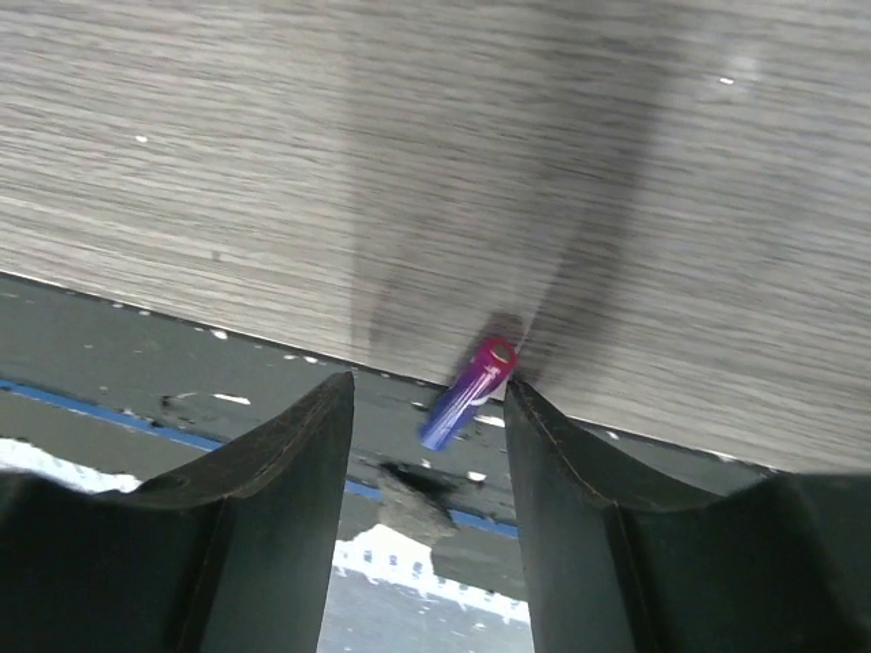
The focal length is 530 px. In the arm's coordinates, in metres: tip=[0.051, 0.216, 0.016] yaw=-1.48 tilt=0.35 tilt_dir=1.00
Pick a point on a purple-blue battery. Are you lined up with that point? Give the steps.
Purple-blue battery: at (466, 392)
Where the gripper would land: (433, 375)
Offset right in the image ≈ 0.010 m
Offset up in the image ≈ 0.002 m
Image right, in the arm's axes = (cos(yaw), sin(yaw)) = (cos(-1.48), sin(-1.48)) = (0.091, -0.996)
Image up, in the arm's axes = (-sin(yaw), cos(yaw)) = (0.996, 0.091)
Move = offset right · image right + offset up · image up = 0.010 · (0.091, -0.996) + 0.002 · (0.996, 0.091) = (0.003, -0.010) m
Target = tip + move = (0.051, 0.216) + (0.003, -0.010) = (0.054, 0.206) m
Distance to move = √(0.003² + (-0.010)²) = 0.010 m
Lined up (within 0.02 m)? 0.010 < 0.02, so yes
